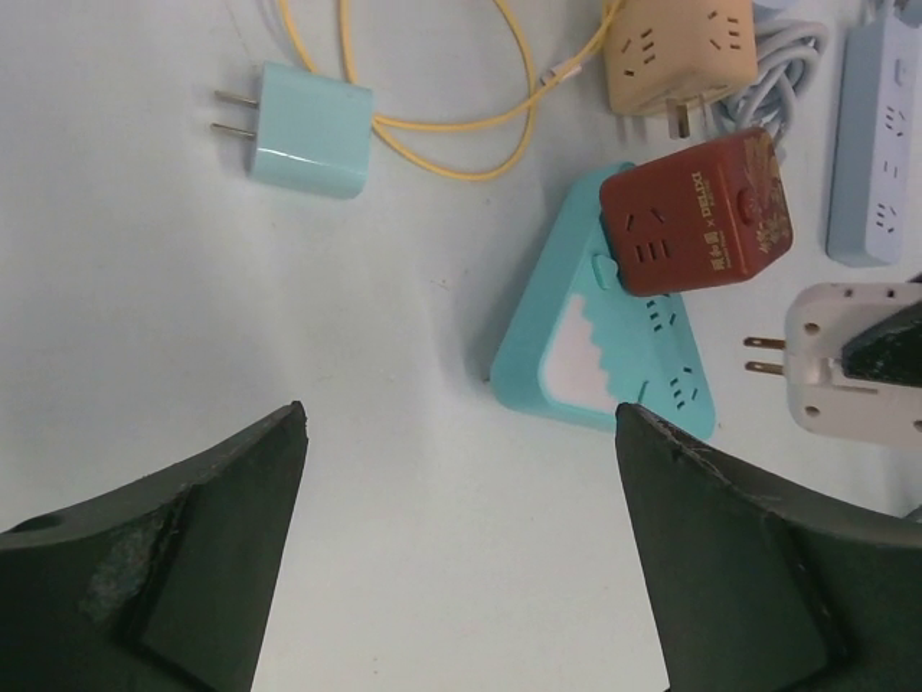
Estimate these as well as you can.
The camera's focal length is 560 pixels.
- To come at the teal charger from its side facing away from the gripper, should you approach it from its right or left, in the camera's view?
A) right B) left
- B) left
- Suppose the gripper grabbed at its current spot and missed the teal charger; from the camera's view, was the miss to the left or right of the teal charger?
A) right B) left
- A) right
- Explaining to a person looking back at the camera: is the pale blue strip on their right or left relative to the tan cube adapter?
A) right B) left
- B) left
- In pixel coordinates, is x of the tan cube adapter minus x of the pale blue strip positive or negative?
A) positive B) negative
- B) negative
